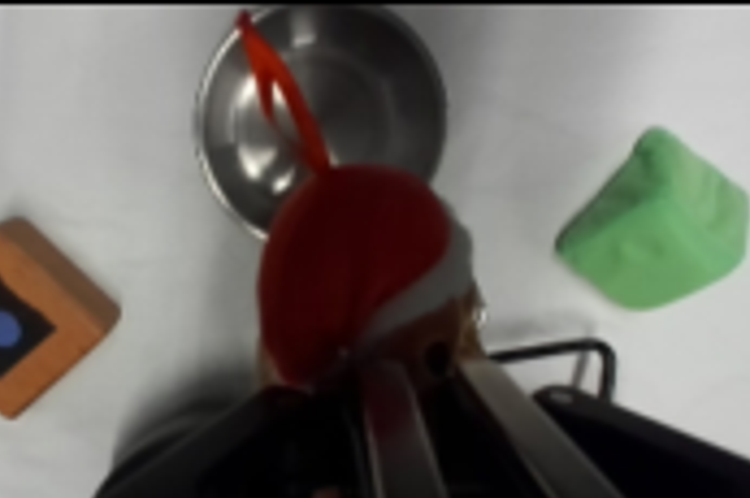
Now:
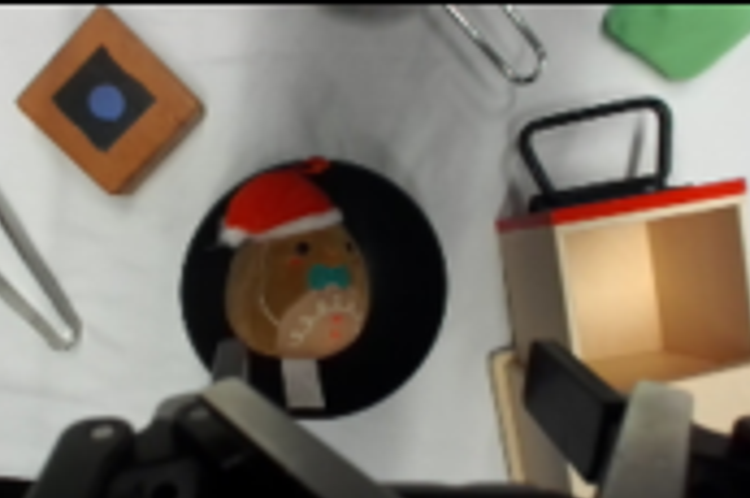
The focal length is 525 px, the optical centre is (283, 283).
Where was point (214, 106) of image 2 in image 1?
[129, 308]
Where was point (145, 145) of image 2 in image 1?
[44, 373]
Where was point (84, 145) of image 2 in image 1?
out of view
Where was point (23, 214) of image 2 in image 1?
out of view
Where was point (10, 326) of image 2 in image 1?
out of view
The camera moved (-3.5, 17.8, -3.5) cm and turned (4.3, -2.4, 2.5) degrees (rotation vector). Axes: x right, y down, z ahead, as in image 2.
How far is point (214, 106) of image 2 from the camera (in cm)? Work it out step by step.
Same point in image 1: (129, 308)
Lens distortion: small
Corrected for the turn = (129, 308) rotated by (-4.3, 2.4, -2.5) degrees = (154, 353)
Shift in y = 353 − 106 = 247 px
Pixels from centre = 353 − 283 = 70 px
Depth = (focal length × move down − pixels from centre × move ahead) / shift = (525 × 17.8 − 70 × (-3.5)) / 247 = (9345 − (-245)) / 247 = 9590 / 247 = 38.8 cm
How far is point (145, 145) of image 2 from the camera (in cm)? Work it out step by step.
Same point in image 1: (44, 373)
Lens distortion: small
Corrected for the turn = (44, 373) rotated by (-4.3, 2.4, -2.5) degrees = (71, 422)
Shift in y = 422 − 145 = 277 px
Pixels from centre = 422 − 283 = 139 px
Depth = (focal length × move down − pixels from centre × move ahead) / shift = (525 × 17.8 − 139 × (-3.5)) / 277 = (9345 − (-486.5)) / 277 = 9831.5 / 277 = 35.5 cm
